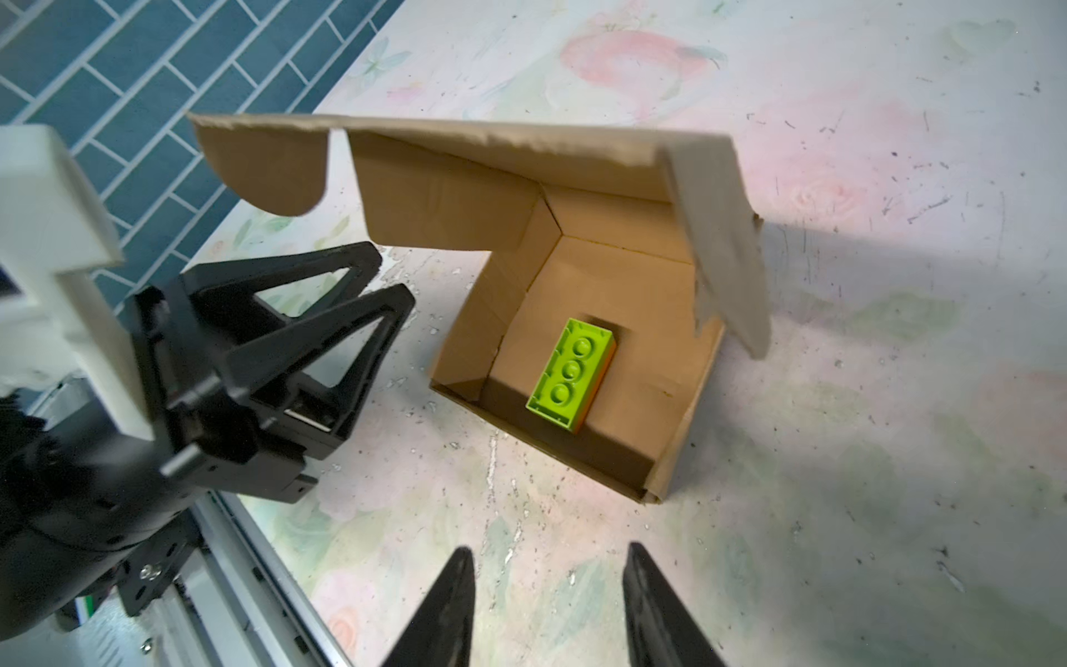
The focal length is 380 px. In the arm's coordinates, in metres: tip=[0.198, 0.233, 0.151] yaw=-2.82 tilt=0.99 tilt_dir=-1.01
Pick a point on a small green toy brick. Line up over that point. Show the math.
Small green toy brick: at (571, 372)
Where the gripper would land: (624, 559)
Gap right in the image: about -0.019 m
Gap up in the image: about 0.101 m
Image right, in the arm's axes = (cos(yaw), sin(yaw)) = (cos(-2.82), sin(-2.82)) = (-0.949, -0.316)
Image up, in the arm's axes = (-sin(yaw), cos(yaw)) = (0.316, -0.949)
Move = gap right * image right + gap up * image up = -0.019 * (-0.949, -0.316) + 0.101 * (0.316, -0.949) = (0.050, -0.090) m
New position = tip + move = (0.198, 0.233) + (0.050, -0.090) = (0.248, 0.143) m
Length of the move = sqrt(0.050^2 + (-0.090)^2) = 0.103 m
Lined up before the move (within 0.02 m)? 0.103 >= 0.02, so no
